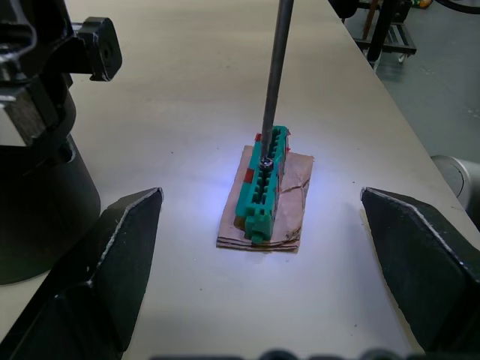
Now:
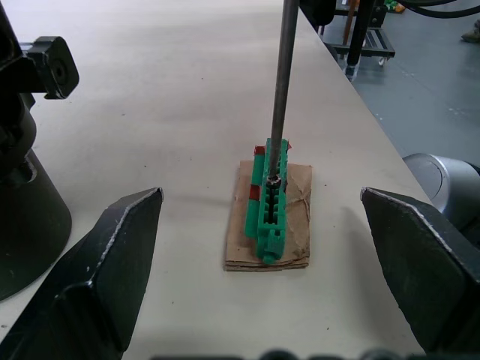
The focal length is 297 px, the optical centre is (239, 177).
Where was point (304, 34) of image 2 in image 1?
[331, 25]
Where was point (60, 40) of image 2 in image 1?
[108, 21]
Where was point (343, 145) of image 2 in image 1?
[371, 143]
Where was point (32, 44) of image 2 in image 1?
[81, 24]
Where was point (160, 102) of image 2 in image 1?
[186, 88]
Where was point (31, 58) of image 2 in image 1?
[81, 38]
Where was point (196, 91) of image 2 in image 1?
[222, 80]
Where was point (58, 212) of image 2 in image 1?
[90, 193]
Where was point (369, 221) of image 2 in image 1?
on the gripper
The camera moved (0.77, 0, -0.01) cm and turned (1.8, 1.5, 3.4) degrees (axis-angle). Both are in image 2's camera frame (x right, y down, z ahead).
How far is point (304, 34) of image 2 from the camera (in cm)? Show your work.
Same point in image 1: (331, 25)
Lens distortion: small
Corrected for the turn = (331, 25) rotated by (-1.8, -1.5, -3.4) degrees = (313, 33)
Disparity in x = 313 - 304 = 9 px, too small to triangulate
Depth ~ 23.0 cm
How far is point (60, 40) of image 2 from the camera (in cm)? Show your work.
Same point in image 1: (108, 21)
Lens distortion: small
Corrected for the turn = (108, 21) rotated by (-1.8, -1.5, -3.4) degrees = (92, 39)
Disparity in x = 92 - 60 = 32 px
Pixels from centre = 92 - 239 = -147 px
Depth = (focal length * move right - pixels from centre * move ahead) / disparity = (297 * 0.77 - (-147) * (-0.01)) / 32 = (228.69 - 1.47) / 32 = 227.22 / 32 = 7.1 cm
